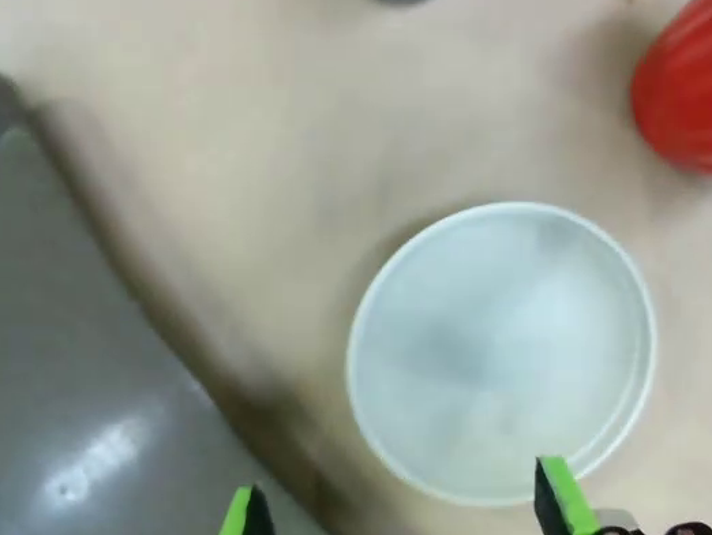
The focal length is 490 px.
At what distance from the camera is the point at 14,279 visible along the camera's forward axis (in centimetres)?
22.0

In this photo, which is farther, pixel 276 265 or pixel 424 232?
pixel 276 265

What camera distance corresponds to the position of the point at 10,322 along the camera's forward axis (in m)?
0.22

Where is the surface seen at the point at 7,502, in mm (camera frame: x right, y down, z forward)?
(-238, 154, 247)

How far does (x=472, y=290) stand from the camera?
207mm

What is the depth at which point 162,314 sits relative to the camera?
8.65 inches

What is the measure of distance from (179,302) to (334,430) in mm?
94

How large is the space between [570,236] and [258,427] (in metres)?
0.17

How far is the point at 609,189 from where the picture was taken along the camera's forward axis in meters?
0.20

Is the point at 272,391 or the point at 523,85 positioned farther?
the point at 272,391

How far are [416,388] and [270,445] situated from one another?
7.7 centimetres

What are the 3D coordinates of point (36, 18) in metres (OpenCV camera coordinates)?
(-0.172, -0.134, 0.201)

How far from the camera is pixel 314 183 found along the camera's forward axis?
0.676 feet

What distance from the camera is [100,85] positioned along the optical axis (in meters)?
0.20

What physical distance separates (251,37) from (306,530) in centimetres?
23.9

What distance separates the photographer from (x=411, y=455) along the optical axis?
192 millimetres

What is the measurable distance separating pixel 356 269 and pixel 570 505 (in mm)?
134

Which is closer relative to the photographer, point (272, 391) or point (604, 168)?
point (604, 168)

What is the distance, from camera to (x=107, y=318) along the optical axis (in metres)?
0.22

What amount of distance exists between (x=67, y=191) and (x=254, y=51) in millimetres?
112

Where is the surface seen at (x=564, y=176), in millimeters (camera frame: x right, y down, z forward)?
(89, -40, 198)
